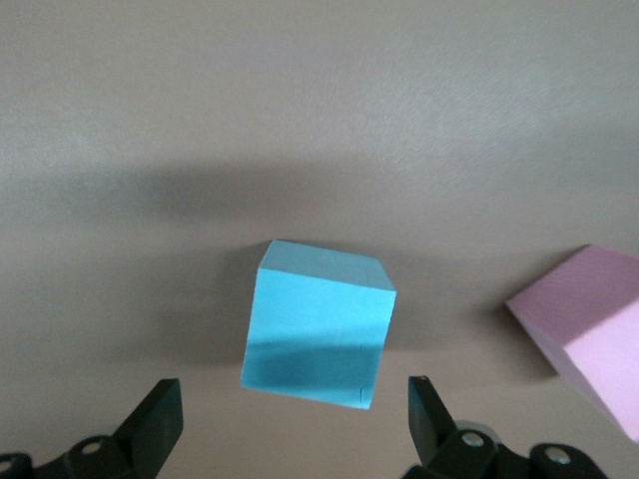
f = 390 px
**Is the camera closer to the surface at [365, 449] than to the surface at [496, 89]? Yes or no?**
no

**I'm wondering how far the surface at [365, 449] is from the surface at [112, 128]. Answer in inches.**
about 9.7in

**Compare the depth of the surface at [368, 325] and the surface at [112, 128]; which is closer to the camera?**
the surface at [368, 325]

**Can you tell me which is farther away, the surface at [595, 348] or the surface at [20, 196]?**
the surface at [20, 196]

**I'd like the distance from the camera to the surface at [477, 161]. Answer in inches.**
about 8.2in

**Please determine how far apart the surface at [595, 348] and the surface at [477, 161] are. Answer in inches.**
about 4.1in

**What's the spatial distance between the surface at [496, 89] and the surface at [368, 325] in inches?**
about 5.5in

